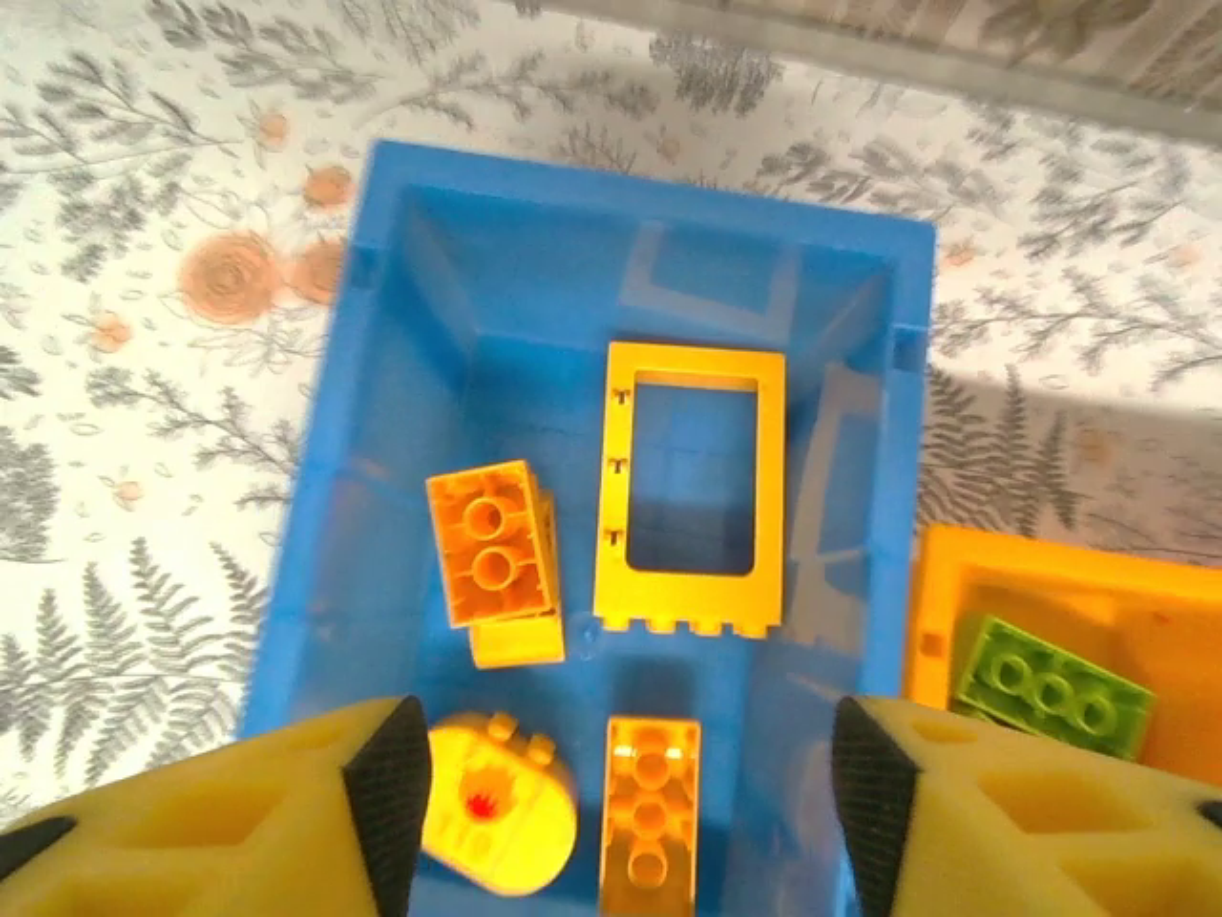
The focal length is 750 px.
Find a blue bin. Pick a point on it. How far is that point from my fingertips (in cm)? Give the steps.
Where the fingertips would meet: pixel (631, 732), depth ≈ 9.4 cm
Blue bin: pixel (325, 478), depth ≈ 18.0 cm
Ahead = object depth - fingertip depth = 18.0 - 9.4 = 8.6 cm
Right of the fingertips ≈ -7.3 cm
Down from the fingertips ≈ -3.0 cm
Total distance = sqrt(ahead^2 + right^2 + down^2) = sqrt(8.6^2 + (-7.3)^2 + (-3.0)^2) = 11.7 cm
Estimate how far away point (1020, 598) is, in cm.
28.2
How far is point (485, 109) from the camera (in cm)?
32.2
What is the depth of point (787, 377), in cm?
27.2
